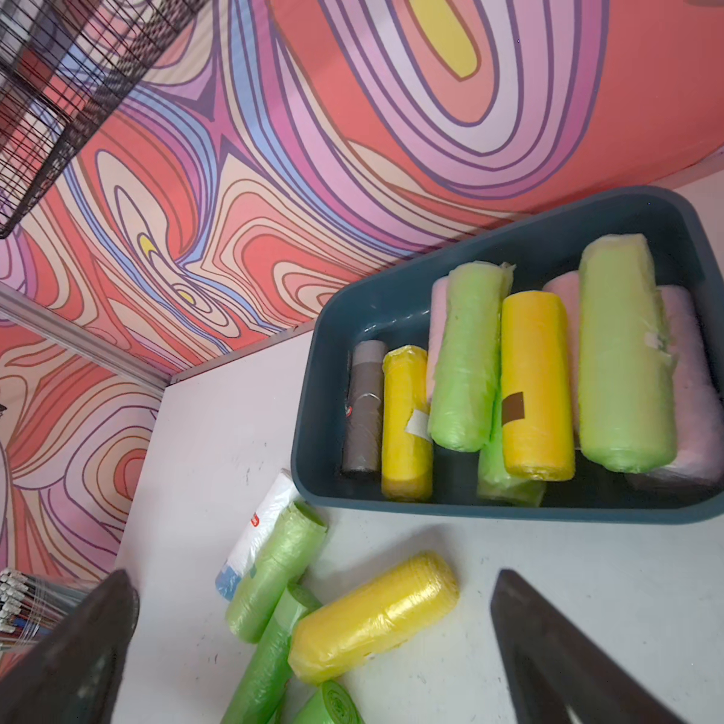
Q1. What is the separation between the fingertips and the dark teal storage box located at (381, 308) in centimetres?
A1. About 43.9 cm.

Q2. After a 10 cm push forward along its pointing axis, is the end effector still shy of the pale green roll located at (626, 360)?
A2. Yes

Q3. If we only count the gripper's forward direction, how far is the yellow roll located at (533, 335) from the fingertips in centimetres?
A3. Something like 22.6 cm.

Q4. What's the sideways correction so the jaws line up with the pale green roll located at (626, 360) in centimetres?
A4. About 20.3 cm right.

Q5. If you want to line up with the yellow roll located at (533, 335), is it a left or a right move?
A5. The answer is right.

